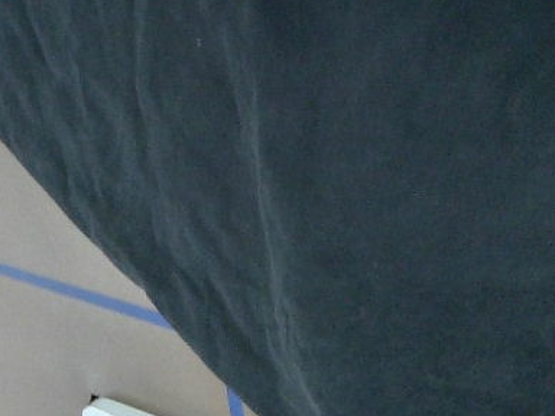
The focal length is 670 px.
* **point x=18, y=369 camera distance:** 51.3 cm
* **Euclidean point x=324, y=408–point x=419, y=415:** 5.1 cm
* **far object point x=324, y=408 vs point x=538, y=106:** point x=324, y=408
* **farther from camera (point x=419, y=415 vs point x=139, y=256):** point x=139, y=256
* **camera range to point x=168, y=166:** 32.9 cm
